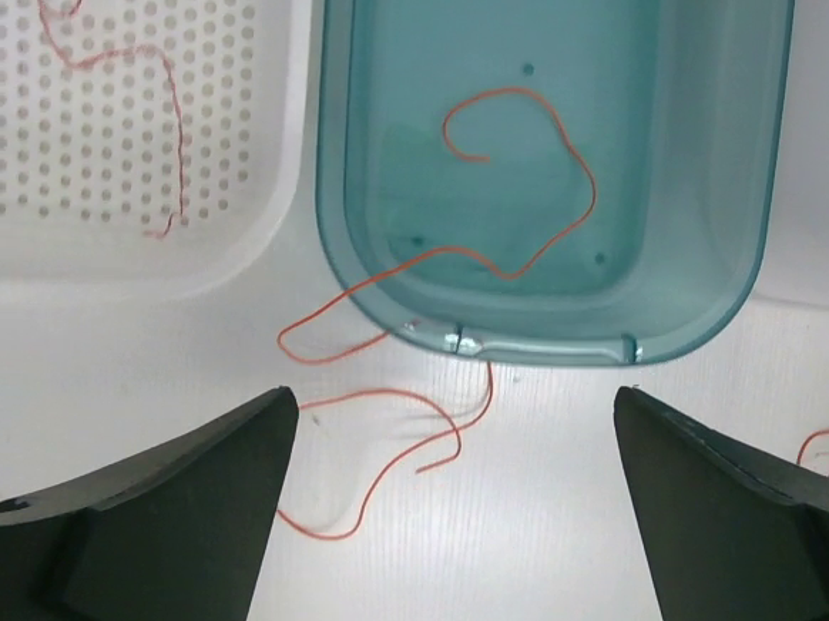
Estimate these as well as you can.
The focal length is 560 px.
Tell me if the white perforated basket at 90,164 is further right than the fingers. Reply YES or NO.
NO
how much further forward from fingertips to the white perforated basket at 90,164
204 millimeters
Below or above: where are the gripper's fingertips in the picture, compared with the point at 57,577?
above
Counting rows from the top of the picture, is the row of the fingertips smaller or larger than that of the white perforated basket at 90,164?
larger
